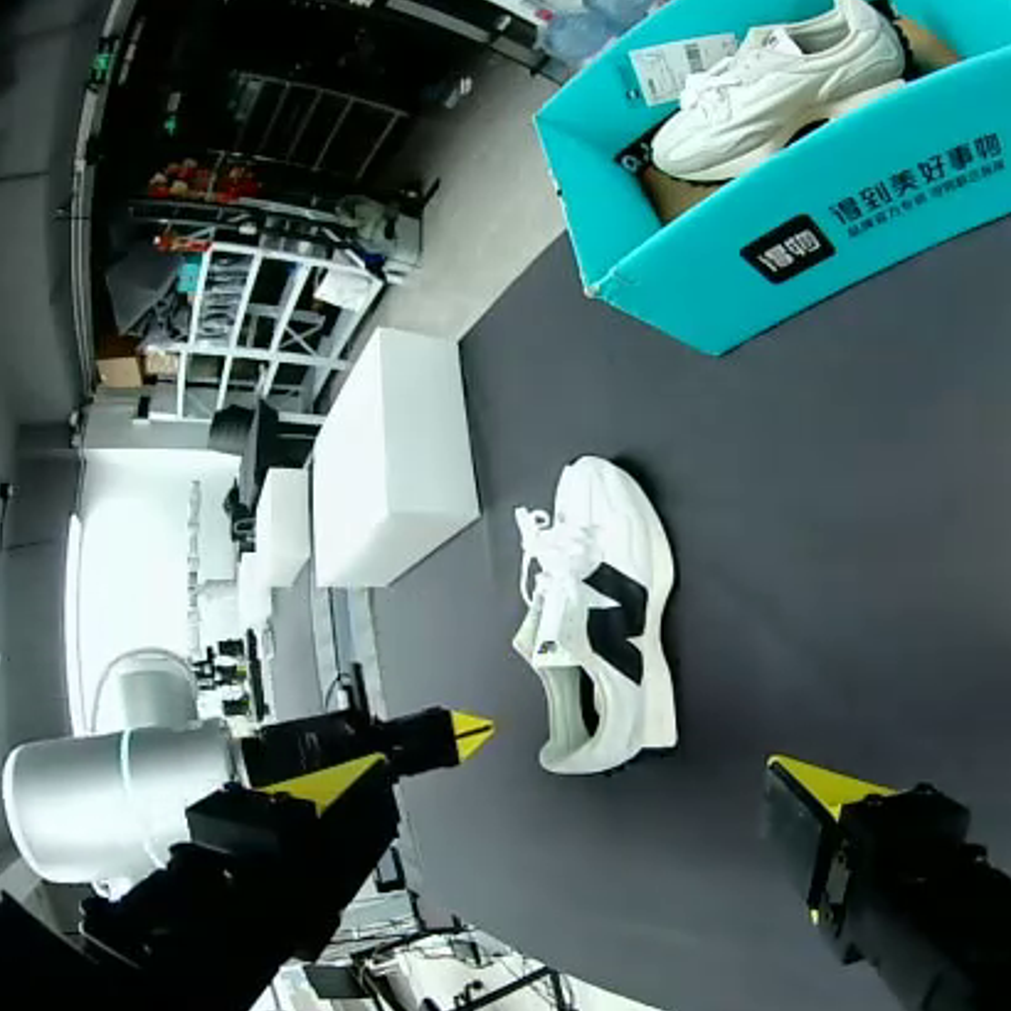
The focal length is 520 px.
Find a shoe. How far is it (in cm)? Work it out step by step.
Position in the image: (600, 585)
Edge pixels: (591, 457), (596, 772)
Size in the image = √((596 - 591)² + (772 - 457)²) = 315 px
Physical size ≈ 28.5 cm
Depth = focal length · physical size / size in the image = 520 · 28.5 / 315 = 47.0 cm
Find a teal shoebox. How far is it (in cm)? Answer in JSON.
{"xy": [884, 193], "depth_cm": 21.8}
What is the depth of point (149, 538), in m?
3.456
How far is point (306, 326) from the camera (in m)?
3.736
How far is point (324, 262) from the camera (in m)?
2.594
